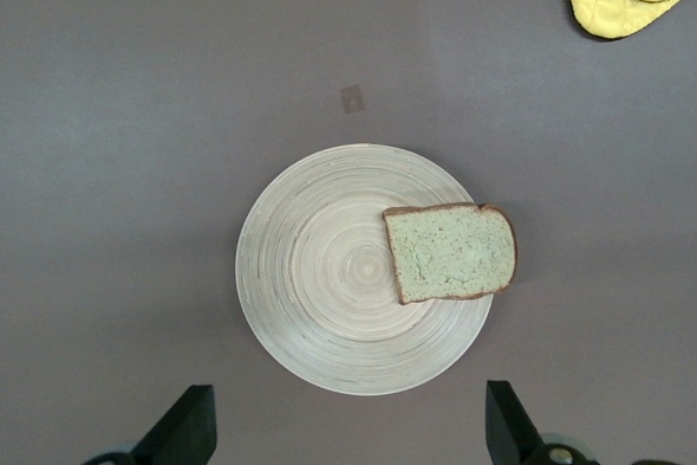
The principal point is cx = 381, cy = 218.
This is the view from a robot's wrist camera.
Tell me the x, y, z offset in centimeters from the gripper's fingertips to the bread, along camera axes x right, y down, z forward. -> [8.9, -2.5, 35.4]
